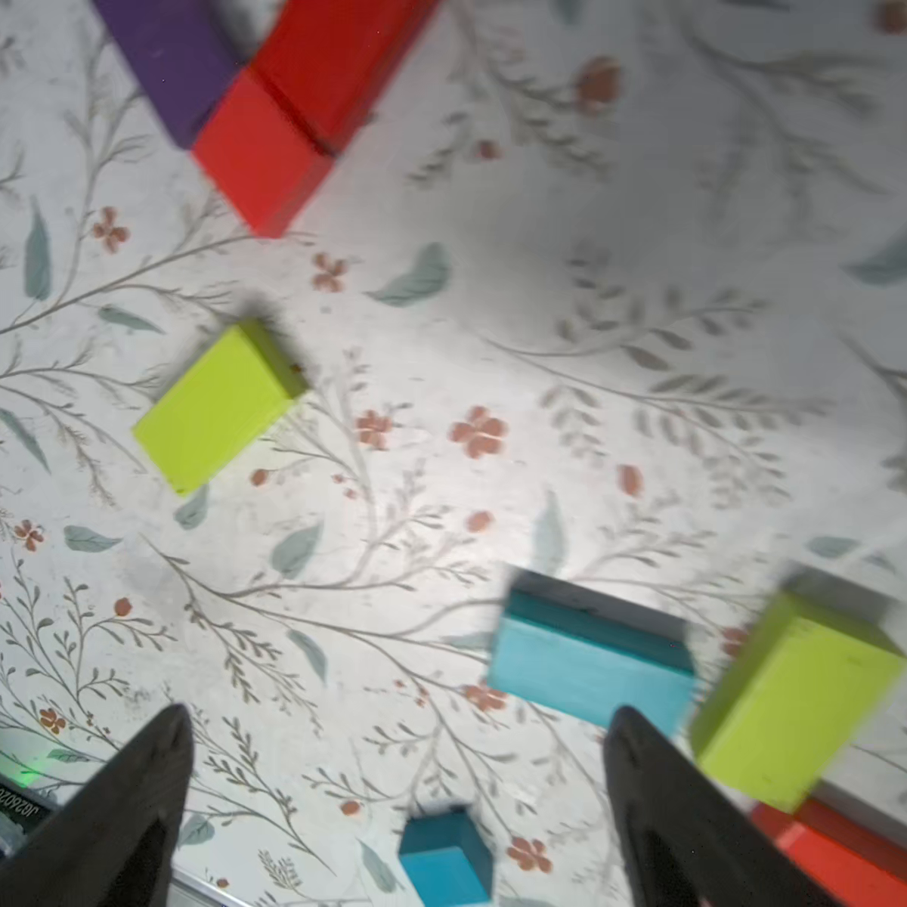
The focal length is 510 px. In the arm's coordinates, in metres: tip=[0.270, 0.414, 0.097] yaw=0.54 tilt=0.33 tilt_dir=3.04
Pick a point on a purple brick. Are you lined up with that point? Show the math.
Purple brick: at (171, 39)
Where the gripper would land: (474, 534)
Error right in the picture: about -0.090 m
Error up in the picture: about 0.139 m
Picture right, in the arm's axes = (cos(yaw), sin(yaw)) = (cos(0.54), sin(0.54)) = (0.858, 0.514)
Picture up, in the arm's axes = (-sin(yaw), cos(yaw)) = (-0.514, 0.858)
Move = error right * picture right + error up * picture up = -0.090 * (0.858, 0.514) + 0.139 * (-0.514, 0.858) = (-0.149, 0.073) m
New position = tip + move = (0.270, 0.414) + (-0.149, 0.073) = (0.121, 0.487) m
Distance to move = sqrt((-0.149)^2 + 0.073^2) = 0.166 m
Lined up (within 0.02 m)? 0.166 >= 0.02, so no
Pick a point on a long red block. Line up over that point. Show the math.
Long red block: at (328, 58)
Where the gripper would land: (474, 534)
Error right in the picture: about -0.040 m
Error up in the picture: about 0.129 m
Picture right, in the arm's axes = (cos(yaw), sin(yaw)) = (cos(0.54), sin(0.54)) = (0.858, 0.514)
Picture up, in the arm's axes = (-sin(yaw), cos(yaw)) = (-0.514, 0.858)
Move = error right * picture right + error up * picture up = -0.040 * (0.858, 0.514) + 0.129 * (-0.514, 0.858) = (-0.101, 0.090) m
New position = tip + move = (0.270, 0.414) + (-0.101, 0.090) = (0.169, 0.504) m
Distance to move = sqrt((-0.101)^2 + 0.090^2) = 0.135 m
Already lined up (within 0.02 m)? 0.135 >= 0.02, so no
